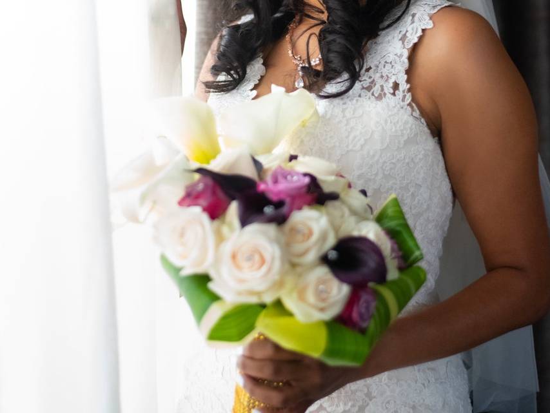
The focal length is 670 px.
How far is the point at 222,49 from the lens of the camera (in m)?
1.41

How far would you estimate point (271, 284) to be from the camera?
0.63 m

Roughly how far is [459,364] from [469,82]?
52 cm

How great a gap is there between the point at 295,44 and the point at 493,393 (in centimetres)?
96

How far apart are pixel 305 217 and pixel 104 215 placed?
0.29 meters

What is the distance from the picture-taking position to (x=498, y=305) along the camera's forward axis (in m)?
1.05

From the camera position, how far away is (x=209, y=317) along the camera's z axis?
0.67 metres

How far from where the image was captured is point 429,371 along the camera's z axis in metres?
1.16

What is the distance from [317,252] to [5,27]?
433mm

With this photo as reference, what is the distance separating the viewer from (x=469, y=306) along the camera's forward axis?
1.04 m

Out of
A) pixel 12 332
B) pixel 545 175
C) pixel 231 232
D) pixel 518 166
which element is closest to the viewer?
pixel 231 232

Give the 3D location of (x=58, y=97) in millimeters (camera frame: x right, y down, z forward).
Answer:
(-252, -126, 784)

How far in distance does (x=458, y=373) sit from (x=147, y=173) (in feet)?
2.48

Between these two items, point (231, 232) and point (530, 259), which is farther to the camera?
point (530, 259)

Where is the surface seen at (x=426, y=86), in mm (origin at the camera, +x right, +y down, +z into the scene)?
(261, -207, 1157)

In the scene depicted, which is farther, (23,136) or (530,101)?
(530,101)

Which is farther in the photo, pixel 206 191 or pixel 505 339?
pixel 505 339

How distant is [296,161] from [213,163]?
108mm

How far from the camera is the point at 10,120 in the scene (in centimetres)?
76

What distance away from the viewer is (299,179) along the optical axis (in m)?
0.68

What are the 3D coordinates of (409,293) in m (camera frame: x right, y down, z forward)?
(0.15, 0.10, 0.74)

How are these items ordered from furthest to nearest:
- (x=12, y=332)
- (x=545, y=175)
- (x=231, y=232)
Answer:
(x=545, y=175) > (x=12, y=332) > (x=231, y=232)

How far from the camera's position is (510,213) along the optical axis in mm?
1069
